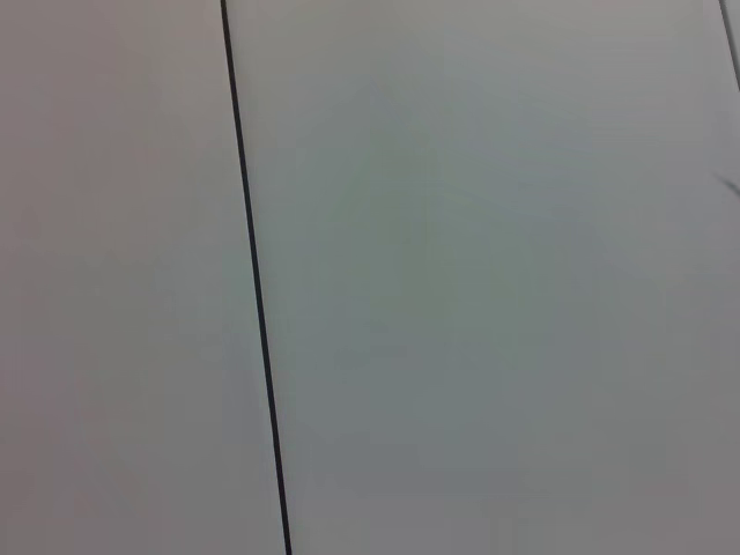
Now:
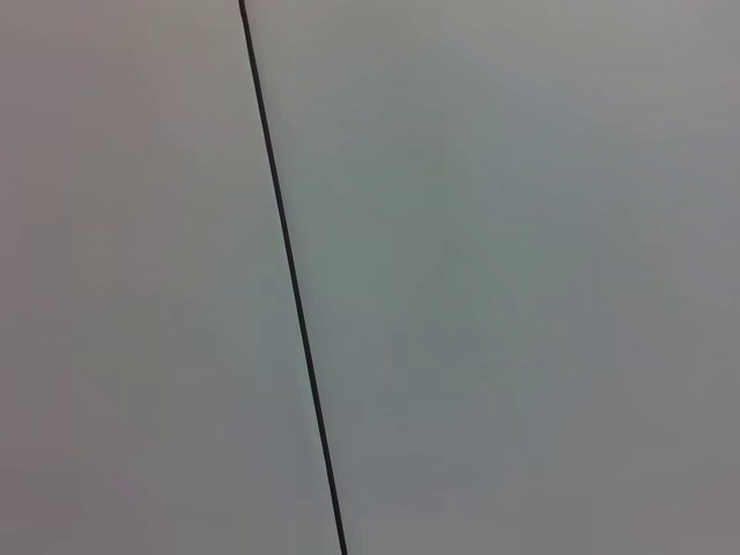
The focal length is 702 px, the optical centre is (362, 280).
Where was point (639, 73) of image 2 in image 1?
[603, 73]
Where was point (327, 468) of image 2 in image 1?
[274, 438]
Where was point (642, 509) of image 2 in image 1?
[574, 492]
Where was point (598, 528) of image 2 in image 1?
[531, 509]
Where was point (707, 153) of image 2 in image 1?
[661, 155]
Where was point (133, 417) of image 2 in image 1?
[83, 376]
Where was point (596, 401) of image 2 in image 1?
[538, 387]
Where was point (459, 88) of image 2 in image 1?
[428, 74]
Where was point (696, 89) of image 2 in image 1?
[656, 93]
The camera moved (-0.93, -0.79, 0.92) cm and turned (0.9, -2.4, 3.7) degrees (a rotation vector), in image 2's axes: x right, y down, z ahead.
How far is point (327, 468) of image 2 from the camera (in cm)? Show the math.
In image 1: (274, 438)
Lens distortion: small
Corrected for the turn = (274, 438) rotated by (-0.9, 2.4, -3.7) degrees = (314, 453)
Shift in y = 453 - 468 = -15 px
Pixels from centre = 453 - 280 = 173 px
Depth = (focal length * move down - pixels from centre * move ahead) / shift = (702 * (-0.79) - 173 * 0.92) / (-15) = (-554.58 - 159.16) / (-15) = -713.74 / (-15) = 47.6 cm
